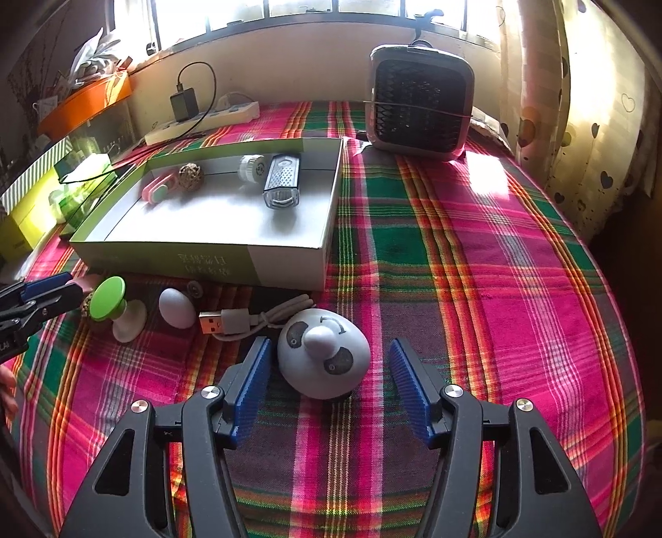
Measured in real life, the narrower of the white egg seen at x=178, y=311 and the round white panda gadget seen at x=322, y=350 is the white egg.
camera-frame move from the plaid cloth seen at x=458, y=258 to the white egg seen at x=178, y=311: 6.7 inches to the left, 1.2 inches down and 1.7 inches back
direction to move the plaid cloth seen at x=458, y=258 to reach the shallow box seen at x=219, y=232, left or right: left
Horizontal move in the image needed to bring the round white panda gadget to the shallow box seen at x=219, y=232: left.
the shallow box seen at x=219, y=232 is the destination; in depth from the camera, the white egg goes farther
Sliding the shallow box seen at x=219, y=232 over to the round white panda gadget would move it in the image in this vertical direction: down.
